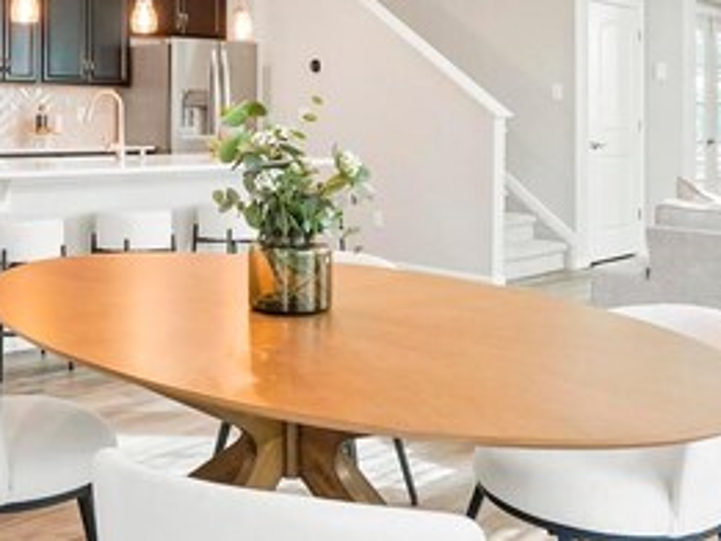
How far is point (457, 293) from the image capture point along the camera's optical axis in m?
2.19

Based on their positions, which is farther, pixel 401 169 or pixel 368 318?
pixel 401 169

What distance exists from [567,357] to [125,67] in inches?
232

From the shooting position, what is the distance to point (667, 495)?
1.83 m

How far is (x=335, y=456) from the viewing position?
6.25ft

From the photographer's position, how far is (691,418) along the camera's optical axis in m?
1.39

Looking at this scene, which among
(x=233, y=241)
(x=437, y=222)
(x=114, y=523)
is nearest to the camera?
(x=114, y=523)

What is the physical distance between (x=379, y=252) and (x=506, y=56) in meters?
1.86

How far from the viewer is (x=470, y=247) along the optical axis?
6.34 m

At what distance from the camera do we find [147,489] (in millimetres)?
1110

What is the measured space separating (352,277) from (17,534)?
115cm

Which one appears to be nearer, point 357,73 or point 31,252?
point 31,252

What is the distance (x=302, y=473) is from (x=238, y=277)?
611 millimetres

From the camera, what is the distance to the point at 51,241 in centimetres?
396

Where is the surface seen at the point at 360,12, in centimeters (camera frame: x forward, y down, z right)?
(664, -188, -1)

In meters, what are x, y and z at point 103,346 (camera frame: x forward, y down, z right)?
(1.60, 0.13, -0.45)

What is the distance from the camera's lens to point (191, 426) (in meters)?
3.43

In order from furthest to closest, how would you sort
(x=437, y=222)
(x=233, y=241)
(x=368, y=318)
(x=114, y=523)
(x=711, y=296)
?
(x=437, y=222) > (x=233, y=241) > (x=711, y=296) > (x=368, y=318) > (x=114, y=523)

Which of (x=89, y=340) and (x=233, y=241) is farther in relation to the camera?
(x=233, y=241)

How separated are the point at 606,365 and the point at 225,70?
5734 mm

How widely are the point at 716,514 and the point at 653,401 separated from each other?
1.74ft

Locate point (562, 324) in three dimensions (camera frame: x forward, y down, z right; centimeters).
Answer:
(193, 9, 38)

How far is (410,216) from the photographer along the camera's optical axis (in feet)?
21.7
